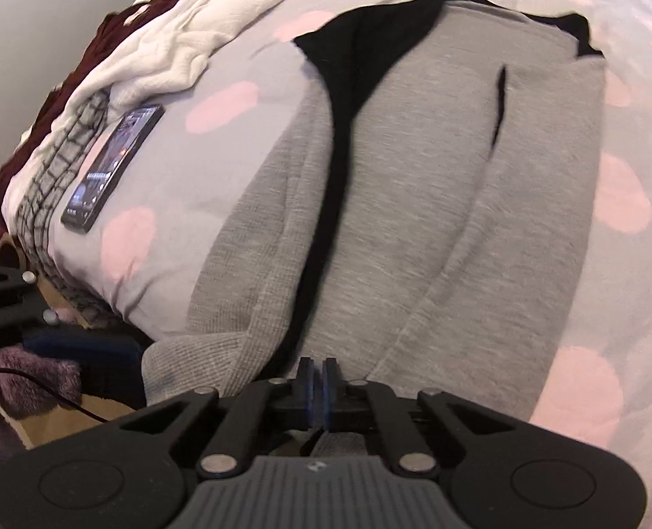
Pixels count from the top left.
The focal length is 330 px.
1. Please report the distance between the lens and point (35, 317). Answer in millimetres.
~109 millimetres
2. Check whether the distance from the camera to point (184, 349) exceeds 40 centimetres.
nope
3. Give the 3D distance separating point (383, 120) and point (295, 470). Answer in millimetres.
~230 millimetres
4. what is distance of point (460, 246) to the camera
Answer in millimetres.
~173 millimetres
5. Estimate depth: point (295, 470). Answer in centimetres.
~5.2 centimetres
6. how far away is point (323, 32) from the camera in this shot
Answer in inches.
~11.0 inches
